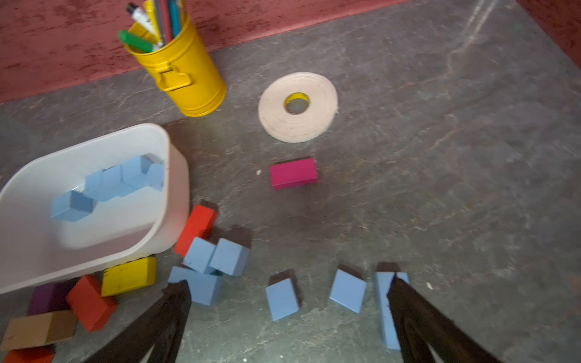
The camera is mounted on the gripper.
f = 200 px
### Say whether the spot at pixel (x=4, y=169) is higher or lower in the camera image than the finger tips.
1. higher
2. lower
1. higher

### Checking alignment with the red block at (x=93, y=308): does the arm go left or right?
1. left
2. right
1. left

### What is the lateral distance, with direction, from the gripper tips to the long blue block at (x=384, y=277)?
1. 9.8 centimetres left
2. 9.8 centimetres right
2. 9.8 centimetres right

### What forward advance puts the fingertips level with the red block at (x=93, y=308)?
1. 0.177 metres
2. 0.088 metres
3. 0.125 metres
2. 0.088 metres

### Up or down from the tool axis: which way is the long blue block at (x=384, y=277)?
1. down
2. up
1. down

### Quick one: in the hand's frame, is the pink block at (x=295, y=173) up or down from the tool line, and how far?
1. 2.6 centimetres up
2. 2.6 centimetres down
2. 2.6 centimetres down

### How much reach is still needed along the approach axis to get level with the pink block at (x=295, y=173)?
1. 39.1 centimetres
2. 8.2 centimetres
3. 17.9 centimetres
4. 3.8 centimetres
3. 17.9 centimetres

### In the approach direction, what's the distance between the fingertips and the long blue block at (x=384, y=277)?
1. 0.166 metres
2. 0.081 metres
2. 0.081 metres

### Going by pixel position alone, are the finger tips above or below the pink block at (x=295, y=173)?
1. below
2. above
1. below

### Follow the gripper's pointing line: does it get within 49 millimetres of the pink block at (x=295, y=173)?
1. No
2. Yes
2. Yes

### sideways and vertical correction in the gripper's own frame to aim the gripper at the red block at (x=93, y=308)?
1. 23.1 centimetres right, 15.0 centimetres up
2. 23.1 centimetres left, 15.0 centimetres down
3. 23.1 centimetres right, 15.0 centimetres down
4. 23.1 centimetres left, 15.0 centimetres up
2. 23.1 centimetres left, 15.0 centimetres down

